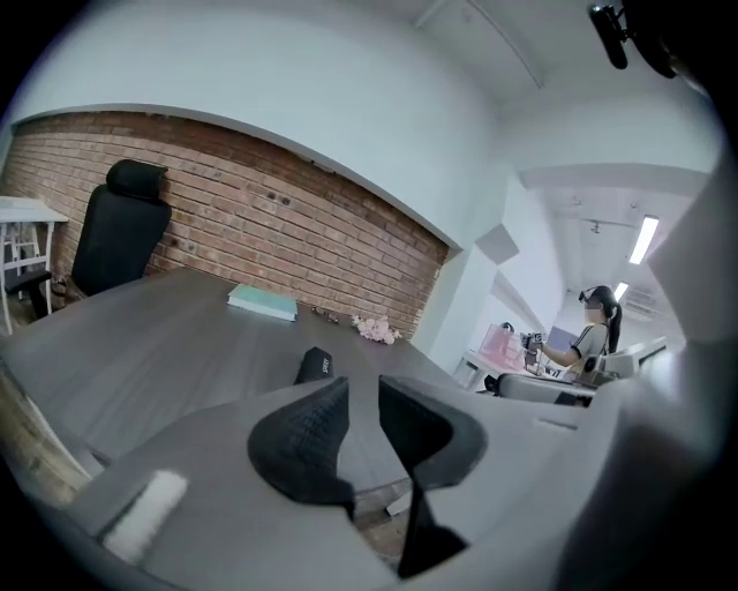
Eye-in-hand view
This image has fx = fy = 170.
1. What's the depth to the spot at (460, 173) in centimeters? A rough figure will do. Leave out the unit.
93
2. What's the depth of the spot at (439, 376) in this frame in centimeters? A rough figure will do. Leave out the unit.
62
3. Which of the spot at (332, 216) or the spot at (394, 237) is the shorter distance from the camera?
spot at (332, 216)
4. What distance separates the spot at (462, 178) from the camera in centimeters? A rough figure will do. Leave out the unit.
94
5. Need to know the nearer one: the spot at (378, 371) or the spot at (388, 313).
spot at (378, 371)
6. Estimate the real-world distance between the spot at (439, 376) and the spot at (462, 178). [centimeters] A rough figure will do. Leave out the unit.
119
